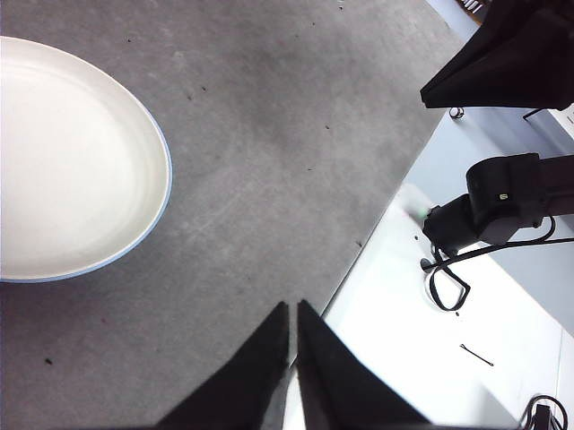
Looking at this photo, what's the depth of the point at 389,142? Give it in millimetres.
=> 579 millimetres.
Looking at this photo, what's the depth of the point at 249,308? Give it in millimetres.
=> 370 millimetres.
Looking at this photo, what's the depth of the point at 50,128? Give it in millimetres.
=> 333 millimetres.
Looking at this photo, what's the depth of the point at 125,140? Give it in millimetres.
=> 351 millimetres.
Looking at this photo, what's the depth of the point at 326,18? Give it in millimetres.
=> 623 millimetres.
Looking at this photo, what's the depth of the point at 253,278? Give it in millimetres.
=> 385 millimetres.
